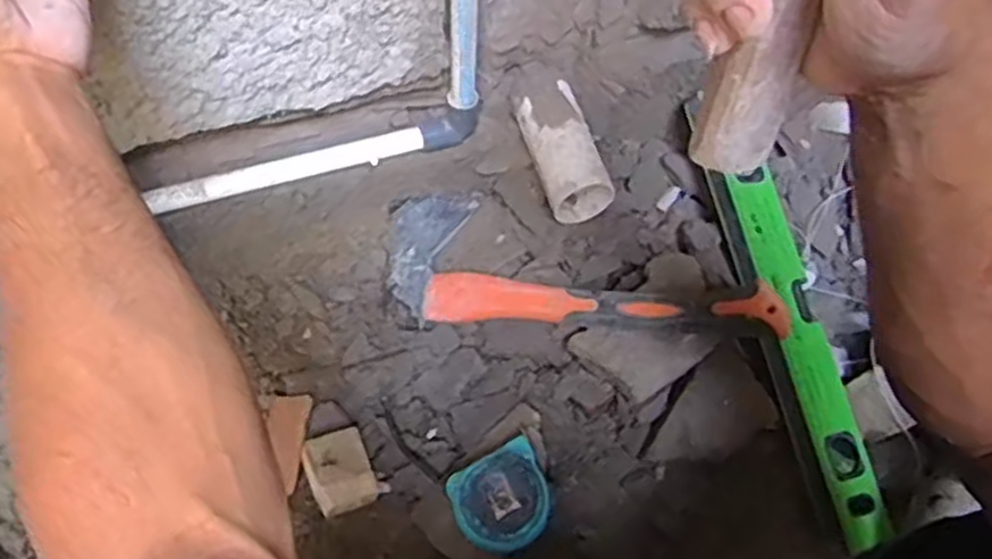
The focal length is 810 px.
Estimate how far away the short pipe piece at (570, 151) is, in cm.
77.8
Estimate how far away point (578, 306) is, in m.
0.746
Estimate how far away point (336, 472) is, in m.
0.682
